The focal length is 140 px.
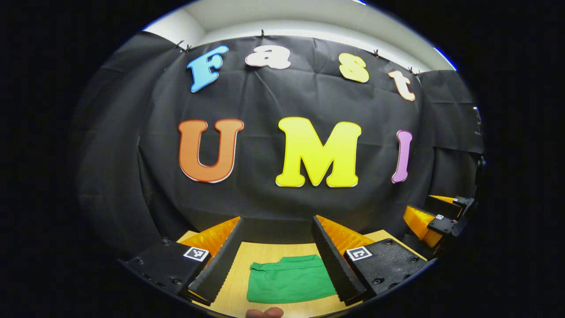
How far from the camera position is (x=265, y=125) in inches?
19.28

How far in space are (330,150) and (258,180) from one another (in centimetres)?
28.9

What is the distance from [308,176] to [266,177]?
0.149 meters

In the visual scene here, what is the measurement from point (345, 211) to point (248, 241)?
440 mm

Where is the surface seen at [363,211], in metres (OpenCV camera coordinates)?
(0.363, 0.246, 0.515)

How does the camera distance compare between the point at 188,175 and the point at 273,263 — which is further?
the point at 188,175

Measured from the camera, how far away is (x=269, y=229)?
0.508m

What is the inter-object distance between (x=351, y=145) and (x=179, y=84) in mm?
848

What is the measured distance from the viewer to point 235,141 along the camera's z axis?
19.21 inches

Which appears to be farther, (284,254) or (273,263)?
(284,254)

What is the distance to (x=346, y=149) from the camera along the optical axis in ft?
1.616

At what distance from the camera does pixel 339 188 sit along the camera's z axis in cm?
50.2

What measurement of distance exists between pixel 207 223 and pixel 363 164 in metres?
0.714

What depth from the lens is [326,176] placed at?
0.498 metres

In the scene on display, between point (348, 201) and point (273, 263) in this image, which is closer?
point (273, 263)

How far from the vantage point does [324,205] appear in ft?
1.640

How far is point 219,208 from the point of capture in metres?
0.496

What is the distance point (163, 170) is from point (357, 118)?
34.44 inches

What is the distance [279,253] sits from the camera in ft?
1.547

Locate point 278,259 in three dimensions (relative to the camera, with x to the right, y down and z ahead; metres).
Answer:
(-0.009, 0.431, 0.427)

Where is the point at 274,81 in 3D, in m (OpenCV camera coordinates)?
(-0.027, -0.369, 0.478)
